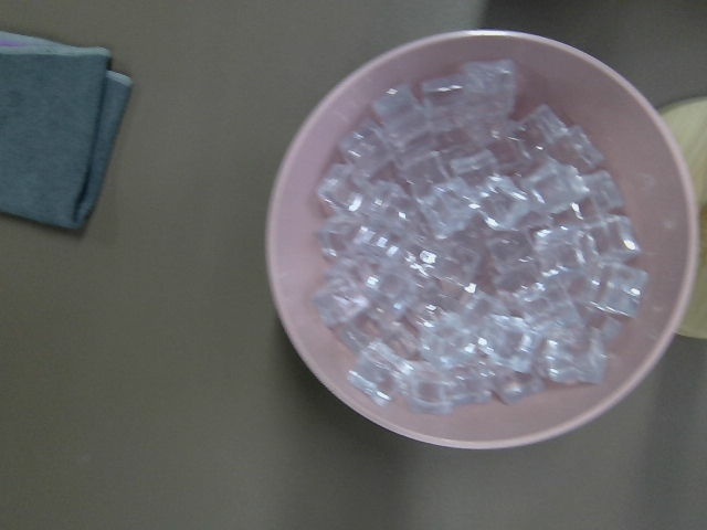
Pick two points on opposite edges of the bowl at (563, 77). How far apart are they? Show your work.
Real size ≈ 21.0 cm
Edges: (482, 31), (482, 447)
Size in the image = 447 - 31 = 416 px
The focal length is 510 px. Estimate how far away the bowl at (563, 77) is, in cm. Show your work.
Depth = focal length * real size / size in the image = 510 * 21.0 / 416 = 25.7 cm
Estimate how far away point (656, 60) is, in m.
0.335
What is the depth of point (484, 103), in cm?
28.5
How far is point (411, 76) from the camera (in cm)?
27.8
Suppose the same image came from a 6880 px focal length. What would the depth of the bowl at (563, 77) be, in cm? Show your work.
Depth = focal length * real size / size in the image = 6880 * 21.0 / 416 = 347.3 cm
